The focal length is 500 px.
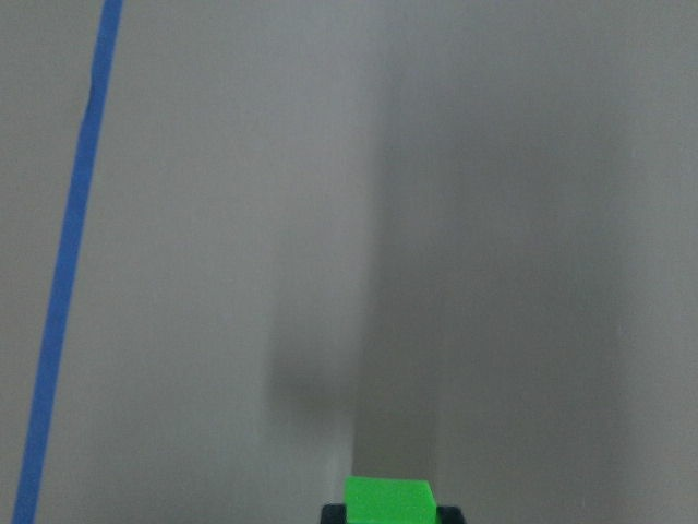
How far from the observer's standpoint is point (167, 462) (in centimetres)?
22.0

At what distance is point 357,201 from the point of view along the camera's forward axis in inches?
9.21

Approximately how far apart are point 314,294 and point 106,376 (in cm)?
10.0

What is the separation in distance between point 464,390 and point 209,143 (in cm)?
16.3

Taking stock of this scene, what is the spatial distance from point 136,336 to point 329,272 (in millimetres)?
92

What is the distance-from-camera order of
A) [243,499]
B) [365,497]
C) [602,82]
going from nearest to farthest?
[365,497] → [243,499] → [602,82]

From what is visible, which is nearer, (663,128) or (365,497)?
(365,497)

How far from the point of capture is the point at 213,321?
22.8 cm

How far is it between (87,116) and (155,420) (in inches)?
5.82

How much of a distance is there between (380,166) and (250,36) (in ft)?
0.301

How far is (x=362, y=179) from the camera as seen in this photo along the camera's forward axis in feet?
0.772

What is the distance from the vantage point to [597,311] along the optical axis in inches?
8.79

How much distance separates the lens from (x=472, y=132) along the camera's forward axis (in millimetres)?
237

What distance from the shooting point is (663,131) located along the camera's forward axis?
0.769 ft

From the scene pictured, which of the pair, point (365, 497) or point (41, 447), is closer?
point (365, 497)

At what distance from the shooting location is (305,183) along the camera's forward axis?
0.236m

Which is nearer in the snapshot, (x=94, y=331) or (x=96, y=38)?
(x=94, y=331)

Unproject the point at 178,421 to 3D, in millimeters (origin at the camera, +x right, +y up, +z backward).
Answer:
(-76, -71, -222)

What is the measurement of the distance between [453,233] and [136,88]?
0.549 feet

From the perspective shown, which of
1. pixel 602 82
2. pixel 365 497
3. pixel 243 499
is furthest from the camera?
pixel 602 82

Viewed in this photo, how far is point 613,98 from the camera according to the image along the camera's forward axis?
0.237 metres

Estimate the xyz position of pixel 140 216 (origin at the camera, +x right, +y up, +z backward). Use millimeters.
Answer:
(-98, 20, -236)

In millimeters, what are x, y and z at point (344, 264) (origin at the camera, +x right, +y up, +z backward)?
(-3, -2, -230)
